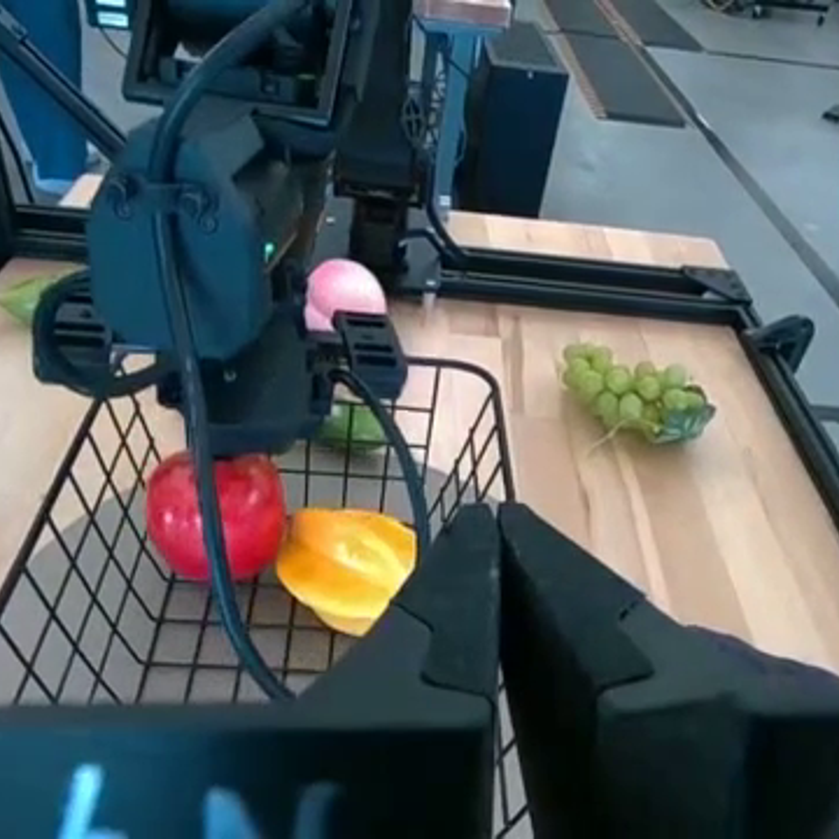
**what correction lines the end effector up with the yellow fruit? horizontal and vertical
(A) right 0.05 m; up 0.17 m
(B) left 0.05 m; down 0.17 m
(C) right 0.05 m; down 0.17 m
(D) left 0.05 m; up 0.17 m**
(B)

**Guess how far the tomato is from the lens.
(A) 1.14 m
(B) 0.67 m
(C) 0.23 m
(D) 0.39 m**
(D)

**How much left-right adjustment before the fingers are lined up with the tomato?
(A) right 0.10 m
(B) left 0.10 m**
(B)

